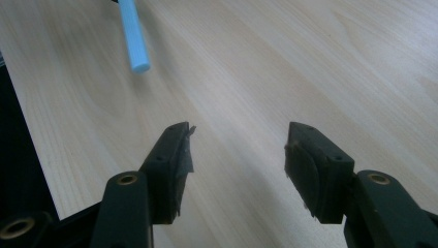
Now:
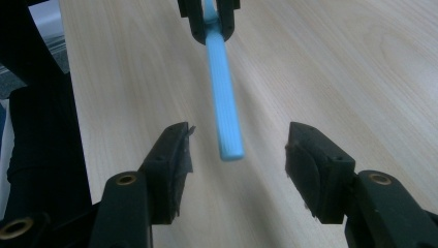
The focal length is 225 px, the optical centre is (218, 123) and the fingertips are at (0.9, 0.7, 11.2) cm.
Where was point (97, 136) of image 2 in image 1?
[33, 95]
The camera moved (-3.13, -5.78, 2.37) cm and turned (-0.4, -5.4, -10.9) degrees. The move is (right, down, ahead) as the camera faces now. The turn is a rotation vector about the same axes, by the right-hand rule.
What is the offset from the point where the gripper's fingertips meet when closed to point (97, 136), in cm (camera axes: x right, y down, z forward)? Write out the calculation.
Same point in image 1: (33, 95)
Lens distortion: small
With the camera's turn undone = (33, 95) rotated by (0.4, 5.4, 10.9) degrees = (74, 65)
Disparity in y = 65 - 136 = -71 px
Pixels from centre = 65 - 123 = -58 px
Depth = (focal length · move down - pixels from centre · move ahead) / disparity = (225 · (-5.78) - (-58) · 2.37) / (-71) = (-1300.5 - (-137.46)) / (-71) = -1163.04 / (-71) = 16.4 cm
Right of the camera = (x - centre x) · depth / focal length = (97 - 218) · 16.4 / 225 = -8.8 cm
Down from the camera = (y - centre y) · depth / focal length = (136 - 123) · 16.4 / 225 = 0.9 cm
Offset = (right, down, depth) - fingertips = (-8.8, 0.9, 16.4) - (0.9, 0.7, 11.2) = (-9.7, 0.2, 5.2) cm
Between the fingers? no
